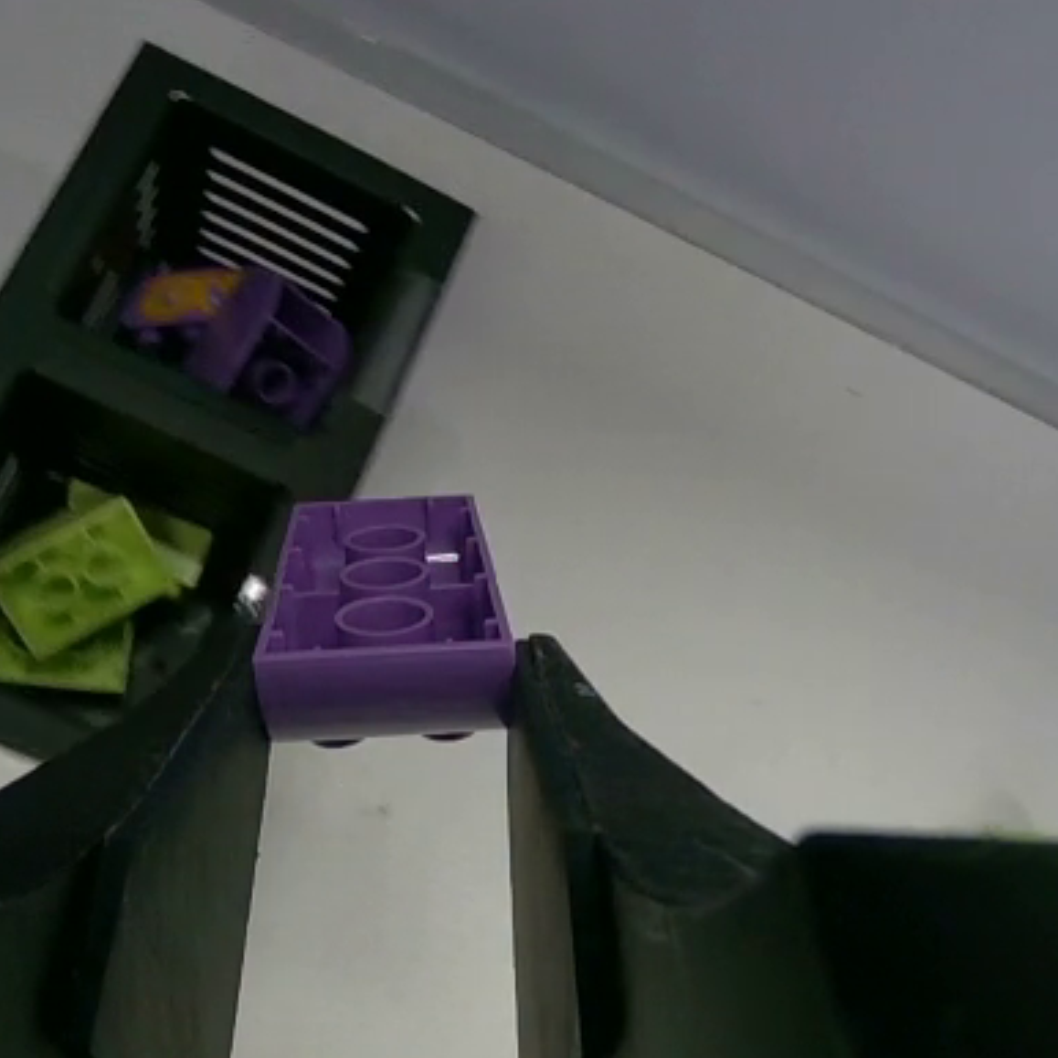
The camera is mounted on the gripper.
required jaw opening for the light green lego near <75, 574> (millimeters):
50
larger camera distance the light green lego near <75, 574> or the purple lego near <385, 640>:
light green lego
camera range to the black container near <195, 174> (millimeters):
331
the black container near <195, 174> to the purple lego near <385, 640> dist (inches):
9.3
